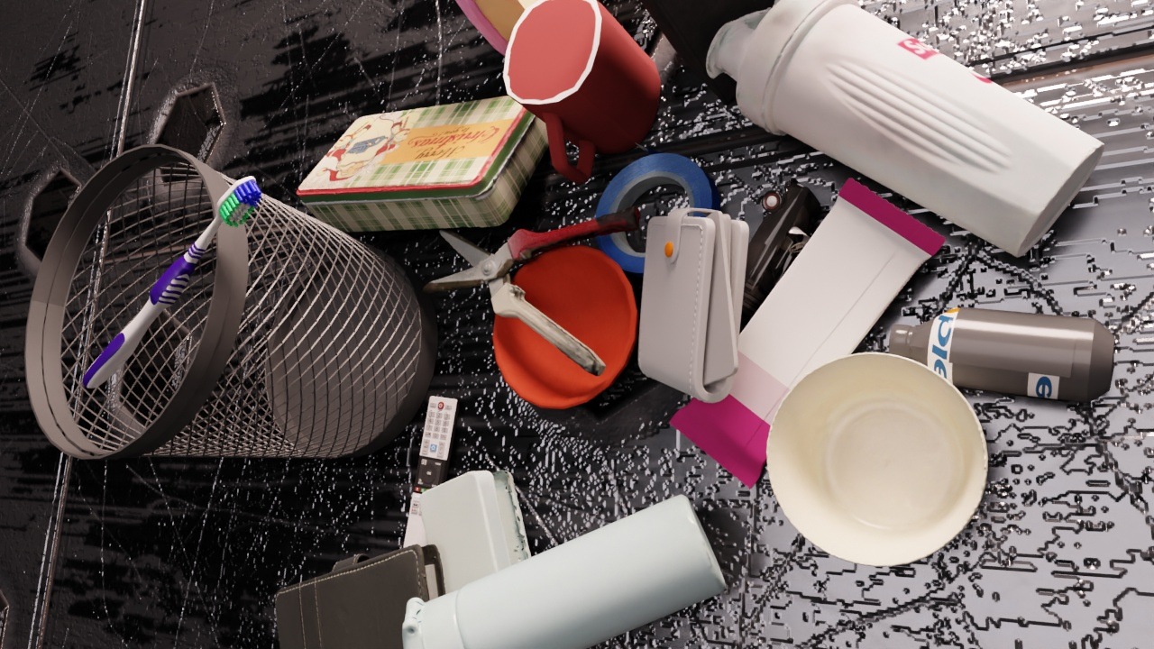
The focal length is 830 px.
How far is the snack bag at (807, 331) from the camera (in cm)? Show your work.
Edges: (899, 208), (707, 454)
Actual size ≈ 19.9 cm
Size in the image = √((899 - 707)² + (454 - 208)²) = 312 px
Distance from the camera = focal length · actual size / size in the image = 830 · 19.9 / 312 = 52.9 cm
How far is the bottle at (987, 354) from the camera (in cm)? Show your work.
Edges: (887, 345), (1114, 364)
Actual size ≈ 12.7 cm
Size in the image = √((1114 - 887)² + (364 - 345)²) = 228 px
Distance from the camera = focal length · actual size / size in the image = 830 · 12.7 / 228 = 46.2 cm
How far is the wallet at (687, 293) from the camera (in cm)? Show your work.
Edges: (703, 208), (687, 395)
Actual size ≈ 11.9 cm
Size in the image = √((703 - 687)² + (395 - 208)²) = 188 px
Distance from the camera = focal length · actual size / size in the image = 830 · 11.9 / 188 = 52.5 cm
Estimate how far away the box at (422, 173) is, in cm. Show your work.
Edges: (303, 179), (535, 170)
Actual size ≈ 19.4 cm
Size in the image = √((535 - 303)² + (179 - 170)²) = 232 px
Distance from the camera = focal length · actual size / size in the image = 830 · 19.4 / 232 = 69.4 cm
